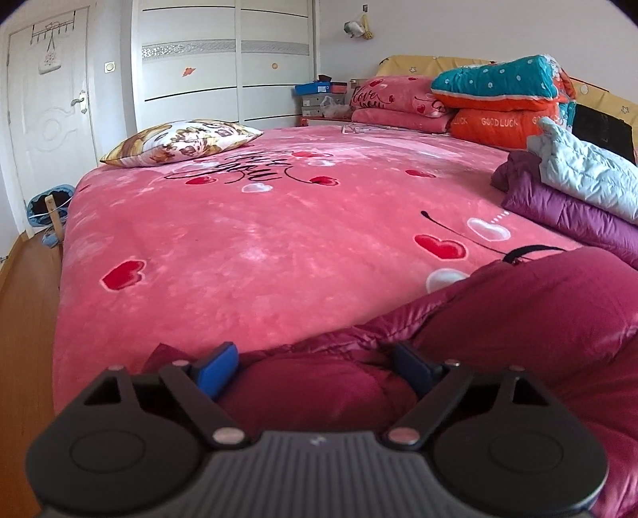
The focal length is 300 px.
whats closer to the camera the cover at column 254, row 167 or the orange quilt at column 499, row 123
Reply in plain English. The nearer one is the cover.
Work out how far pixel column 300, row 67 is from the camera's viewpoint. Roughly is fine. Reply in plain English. Around 2207 millimetres.
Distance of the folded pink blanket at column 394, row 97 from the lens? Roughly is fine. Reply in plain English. The depth is 1375 millimetres.
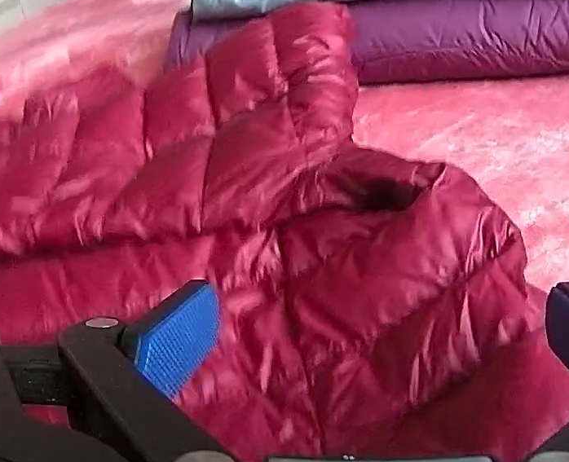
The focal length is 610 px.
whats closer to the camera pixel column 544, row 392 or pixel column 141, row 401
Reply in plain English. The nearer one is pixel column 141, row 401.
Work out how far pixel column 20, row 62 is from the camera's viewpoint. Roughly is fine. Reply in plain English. Around 948 millimetres.
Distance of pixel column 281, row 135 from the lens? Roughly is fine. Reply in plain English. The depth is 298 millimetres.
